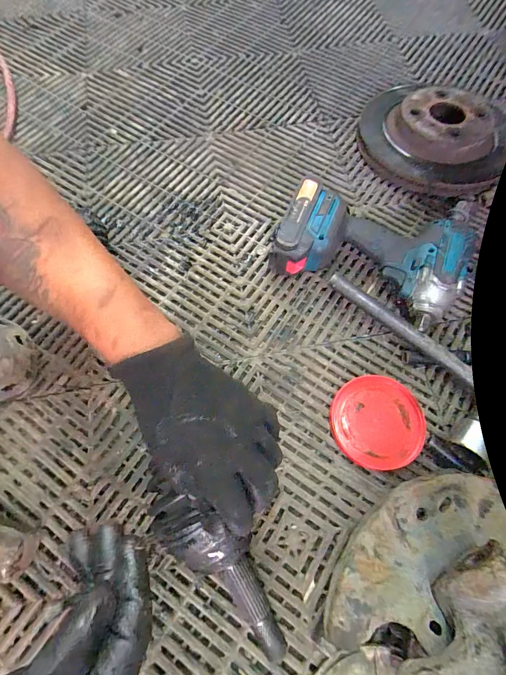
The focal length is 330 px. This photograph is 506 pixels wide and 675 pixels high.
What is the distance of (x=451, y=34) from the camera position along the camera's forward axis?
608 millimetres

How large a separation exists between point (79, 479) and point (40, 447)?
2.36 inches

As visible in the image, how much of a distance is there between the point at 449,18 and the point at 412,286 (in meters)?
0.601

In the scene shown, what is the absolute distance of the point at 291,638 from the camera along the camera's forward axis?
1.010 ft

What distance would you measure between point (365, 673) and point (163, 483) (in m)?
0.245

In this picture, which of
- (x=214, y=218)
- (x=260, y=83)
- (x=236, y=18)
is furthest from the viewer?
(x=236, y=18)

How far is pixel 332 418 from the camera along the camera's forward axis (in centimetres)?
38.2

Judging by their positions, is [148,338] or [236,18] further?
[236,18]

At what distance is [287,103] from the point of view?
575 mm

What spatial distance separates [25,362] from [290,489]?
327 millimetres

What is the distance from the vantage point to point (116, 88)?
1.921 feet

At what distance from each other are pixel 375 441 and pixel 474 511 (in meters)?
0.108

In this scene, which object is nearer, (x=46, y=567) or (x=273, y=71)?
(x=46, y=567)

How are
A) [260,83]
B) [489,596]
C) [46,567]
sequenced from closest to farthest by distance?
[489,596], [46,567], [260,83]

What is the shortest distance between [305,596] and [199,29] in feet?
3.043

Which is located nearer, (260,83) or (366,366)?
(366,366)

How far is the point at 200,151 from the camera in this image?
0.541 m

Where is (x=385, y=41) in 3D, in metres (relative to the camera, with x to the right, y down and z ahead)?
(0.247, -0.551, 0.618)

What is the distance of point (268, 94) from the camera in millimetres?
582

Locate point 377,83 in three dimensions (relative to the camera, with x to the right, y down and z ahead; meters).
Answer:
(0.219, -0.447, 0.585)

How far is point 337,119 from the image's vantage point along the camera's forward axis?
0.557 meters

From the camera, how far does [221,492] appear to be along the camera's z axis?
0.233m

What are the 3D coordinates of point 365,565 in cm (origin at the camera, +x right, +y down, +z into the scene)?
(8.5, 17.1, 25.0)
